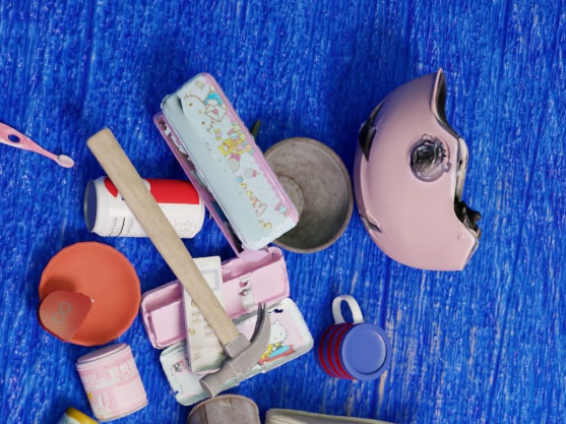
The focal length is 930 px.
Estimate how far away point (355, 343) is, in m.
1.185
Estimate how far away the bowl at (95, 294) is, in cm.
110.6
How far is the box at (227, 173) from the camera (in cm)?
110.2
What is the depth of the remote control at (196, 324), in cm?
112.1
